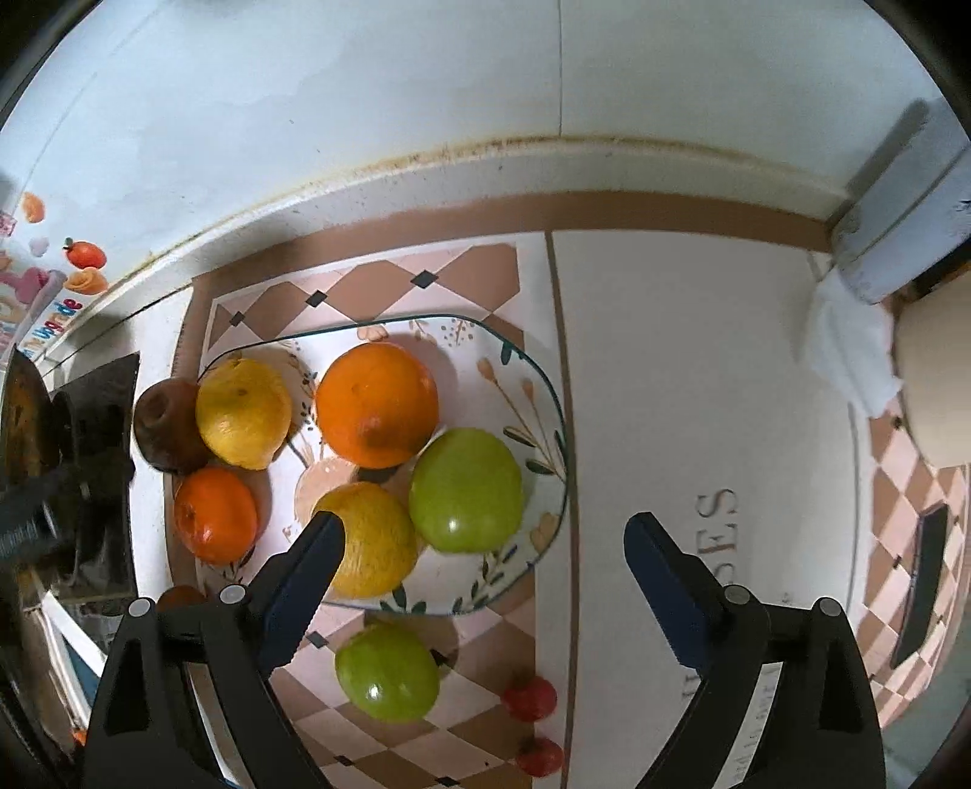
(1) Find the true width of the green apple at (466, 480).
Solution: about 4.8 centimeters
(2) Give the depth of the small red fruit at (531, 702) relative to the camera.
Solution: about 15.8 centimeters
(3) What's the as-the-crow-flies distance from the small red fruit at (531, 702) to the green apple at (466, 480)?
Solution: about 13.4 centimeters
